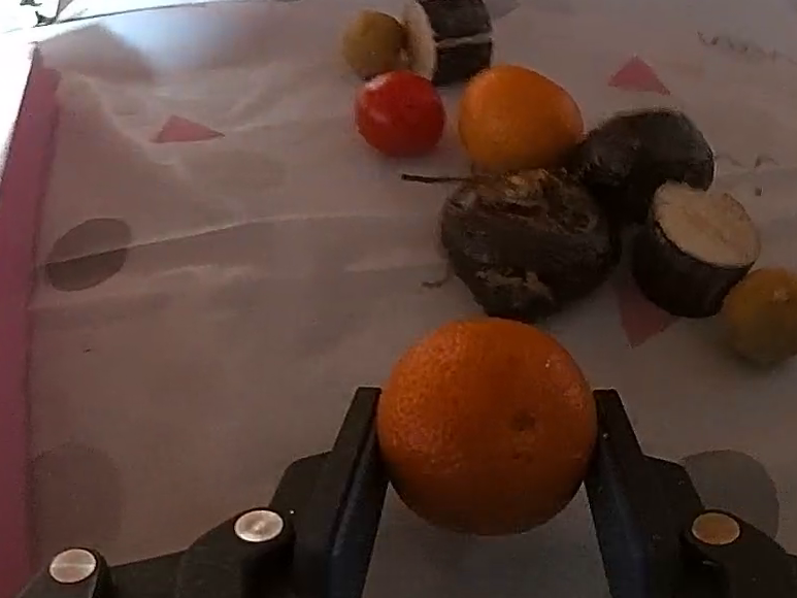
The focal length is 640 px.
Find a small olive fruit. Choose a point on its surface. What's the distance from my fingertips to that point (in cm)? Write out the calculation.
Where the fingertips would meet: at (481, 403), depth: about 13.1 cm
Small olive fruit: at (372, 38), depth: about 23.8 cm
Forward = object depth - fingertip depth = 23.8 - 13.1 = 10.7 cm
Right of the fingertips: about -4.3 cm
Down from the fingertips: about -11.3 cm
Total distance = sqrt(forward^2 + right^2 + down^2) = sqrt(10.7^2 + (-4.3)^2 + (-11.3)^2) = 16.1 cm
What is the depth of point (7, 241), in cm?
14.0
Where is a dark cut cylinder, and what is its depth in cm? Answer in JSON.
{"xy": [454, 21], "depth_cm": 22.9}
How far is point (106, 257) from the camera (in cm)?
16.5
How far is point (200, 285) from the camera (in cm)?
16.1
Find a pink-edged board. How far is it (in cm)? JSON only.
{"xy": [22, 240], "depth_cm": 15.2}
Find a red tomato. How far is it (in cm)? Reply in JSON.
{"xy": [398, 111], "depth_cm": 20.3}
